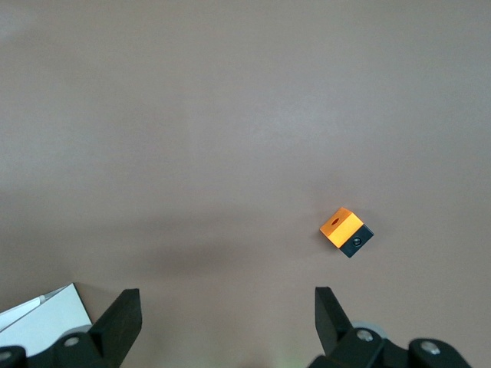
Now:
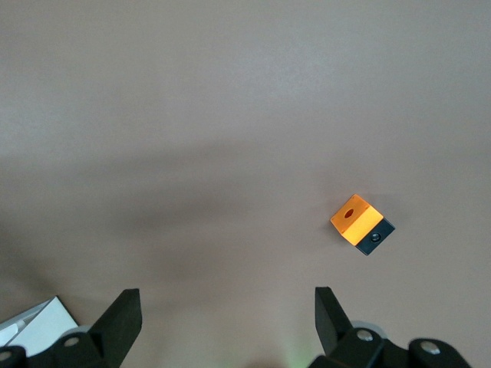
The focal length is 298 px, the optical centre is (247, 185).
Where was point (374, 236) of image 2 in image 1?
[356, 240]
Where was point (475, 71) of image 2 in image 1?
[437, 111]
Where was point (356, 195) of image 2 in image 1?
[342, 208]
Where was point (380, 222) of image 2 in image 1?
[360, 228]
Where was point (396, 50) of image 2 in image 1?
[374, 91]
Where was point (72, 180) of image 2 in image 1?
[104, 179]
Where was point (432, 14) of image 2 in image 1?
[401, 66]
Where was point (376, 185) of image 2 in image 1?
[359, 200]
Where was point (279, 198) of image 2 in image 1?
[276, 206]
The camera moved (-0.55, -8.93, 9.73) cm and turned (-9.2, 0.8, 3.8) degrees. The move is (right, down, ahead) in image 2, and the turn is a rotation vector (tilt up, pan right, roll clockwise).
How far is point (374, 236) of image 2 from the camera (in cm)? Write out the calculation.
In image 1: (356, 240)
Lens distortion: small
Corrected for the turn = (356, 240) rotated by (9.2, -0.8, -3.8) degrees = (352, 184)
Shift in y = 184 - 236 = -52 px
Pixels from centre = 184 - 185 = -1 px
Depth = (focal length * move down - pixels from centre * move ahead) / shift = (298 * (-8.93) - (-1) * 9.73) / (-52) = (-2661.14 - (-9.73)) / (-52) = -2651.41 / (-52) = 51.0 cm
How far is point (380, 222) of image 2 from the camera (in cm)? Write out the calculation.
In image 1: (360, 228)
Lens distortion: small
Corrected for the turn = (360, 228) rotated by (9.2, -0.8, -3.8) degrees = (355, 172)
Shift in y = 172 - 222 = -50 px
Pixels from centre = 172 - 185 = -13 px
Depth = (focal length * move down - pixels from centre * move ahead) / shift = (298 * (-8.93) - (-13) * 9.73) / (-50) = (-2661.14 - (-126.49)) / (-50) = -2534.65 / (-50) = 50.7 cm
